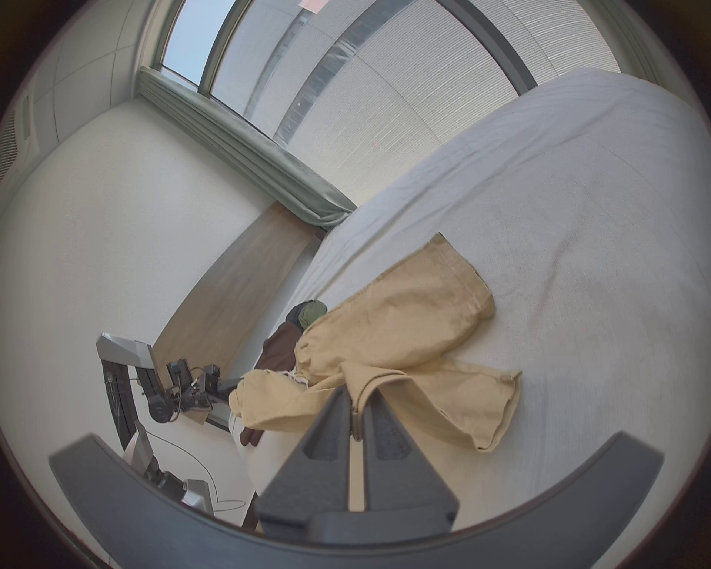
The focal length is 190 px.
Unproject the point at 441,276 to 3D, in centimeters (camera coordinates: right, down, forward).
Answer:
(14.3, -1.5, 29.9)

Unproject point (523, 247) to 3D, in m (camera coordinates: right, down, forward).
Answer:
(0.235, -0.053, 0.211)

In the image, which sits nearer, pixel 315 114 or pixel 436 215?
pixel 436 215

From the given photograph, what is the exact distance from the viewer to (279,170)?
3.745ft

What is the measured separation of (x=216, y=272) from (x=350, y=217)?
2.946 feet

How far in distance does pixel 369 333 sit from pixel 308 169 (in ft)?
4.171

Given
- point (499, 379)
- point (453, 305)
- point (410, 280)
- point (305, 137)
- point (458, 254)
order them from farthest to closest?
point (305, 137)
point (410, 280)
point (458, 254)
point (453, 305)
point (499, 379)

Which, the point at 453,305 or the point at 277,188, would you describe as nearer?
the point at 453,305

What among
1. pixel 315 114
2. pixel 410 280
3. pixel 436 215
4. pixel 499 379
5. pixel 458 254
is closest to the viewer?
pixel 499 379

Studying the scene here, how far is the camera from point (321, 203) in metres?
1.292

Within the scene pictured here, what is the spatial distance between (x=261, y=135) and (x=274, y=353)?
4.490 feet

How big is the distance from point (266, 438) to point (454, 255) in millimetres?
627

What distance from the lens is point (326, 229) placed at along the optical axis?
150.2 centimetres

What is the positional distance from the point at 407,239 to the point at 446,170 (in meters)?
0.342

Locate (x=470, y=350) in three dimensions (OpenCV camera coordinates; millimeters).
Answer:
(138, 78, 201)

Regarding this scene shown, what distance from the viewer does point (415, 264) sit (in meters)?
0.383

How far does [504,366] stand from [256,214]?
148.5cm

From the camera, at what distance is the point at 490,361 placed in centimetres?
17.5

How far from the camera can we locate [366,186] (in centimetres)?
123.5

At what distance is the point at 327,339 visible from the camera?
0.435 m

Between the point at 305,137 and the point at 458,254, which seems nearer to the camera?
the point at 458,254

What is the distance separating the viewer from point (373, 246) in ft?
2.032

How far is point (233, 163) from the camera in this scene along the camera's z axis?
1133 millimetres
